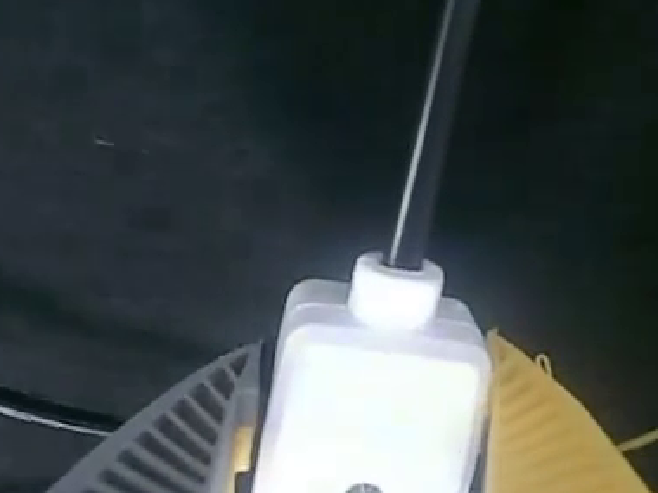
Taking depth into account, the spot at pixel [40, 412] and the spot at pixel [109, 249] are 3.6 cm apart.
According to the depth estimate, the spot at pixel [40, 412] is 15.6 cm from the camera.
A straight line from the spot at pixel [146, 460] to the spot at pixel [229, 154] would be 5.9 cm long.
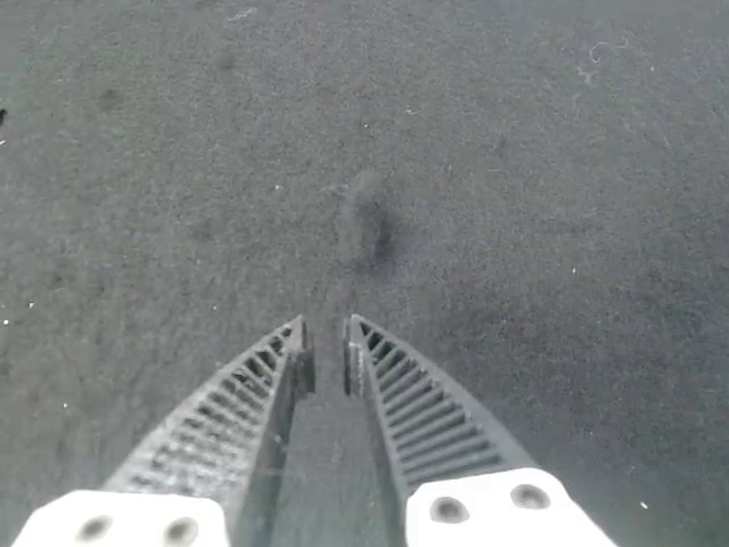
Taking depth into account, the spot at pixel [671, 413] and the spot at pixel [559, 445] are 4.0 cm apart.
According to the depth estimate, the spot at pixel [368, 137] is 22.4 cm from the camera.
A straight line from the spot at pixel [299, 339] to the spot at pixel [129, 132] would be 15.8 cm long.
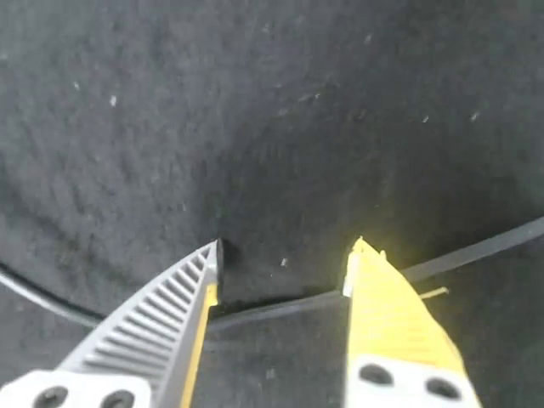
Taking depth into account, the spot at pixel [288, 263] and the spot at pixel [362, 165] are 3.7 cm apart.
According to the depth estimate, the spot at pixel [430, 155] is 11.0 cm from the camera.
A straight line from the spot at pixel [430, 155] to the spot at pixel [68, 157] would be 10.1 cm long.
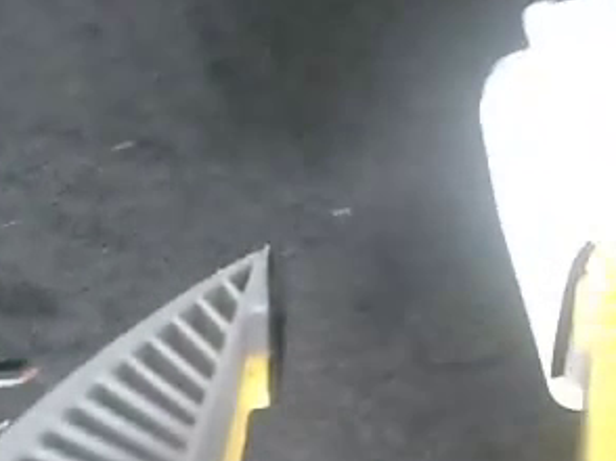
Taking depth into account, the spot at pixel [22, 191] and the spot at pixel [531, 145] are 7.4 cm apart.
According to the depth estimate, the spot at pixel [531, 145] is 12.7 cm from the camera.
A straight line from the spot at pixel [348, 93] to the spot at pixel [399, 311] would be 3.5 cm long.
